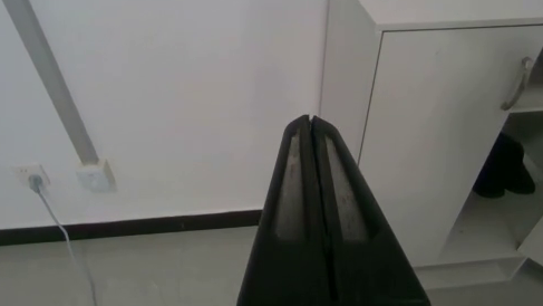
(1) Which is nearer to us in this shot, pixel [540, 128] or the handle near [519, 92]?
Solution: The handle near [519, 92].
(2) Camera-to-pixel [118, 154] range?
Solution: Approx. 37.2 inches.
(3) Camera-wise, pixel [146, 219] or pixel [37, 146], which is closer?
Solution: Pixel [37, 146].
